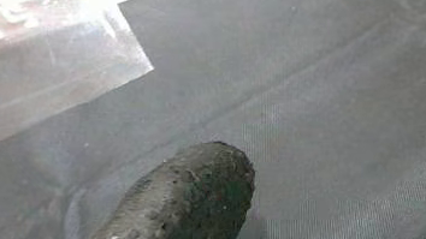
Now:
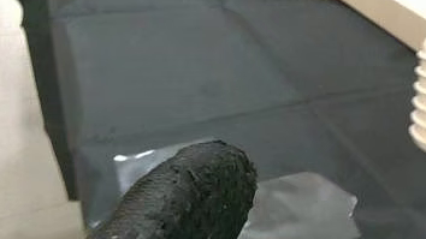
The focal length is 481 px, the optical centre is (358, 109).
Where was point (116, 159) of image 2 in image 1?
out of view
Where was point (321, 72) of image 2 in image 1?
out of view
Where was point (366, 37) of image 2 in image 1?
out of view
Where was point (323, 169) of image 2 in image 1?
out of view
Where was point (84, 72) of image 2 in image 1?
out of view
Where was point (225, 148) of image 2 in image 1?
on the gripper
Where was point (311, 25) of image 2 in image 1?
out of view
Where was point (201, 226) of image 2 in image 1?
on the gripper
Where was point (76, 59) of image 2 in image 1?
out of view
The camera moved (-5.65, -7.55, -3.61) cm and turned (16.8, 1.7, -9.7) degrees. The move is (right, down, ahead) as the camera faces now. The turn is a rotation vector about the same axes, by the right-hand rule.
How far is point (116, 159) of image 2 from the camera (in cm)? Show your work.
In image 1: out of view, so can't triangulate
Depth by eye ~ 27.2 cm
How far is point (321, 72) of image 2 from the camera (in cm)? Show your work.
In image 1: out of view, so can't triangulate
Depth by eye ~ 38.6 cm
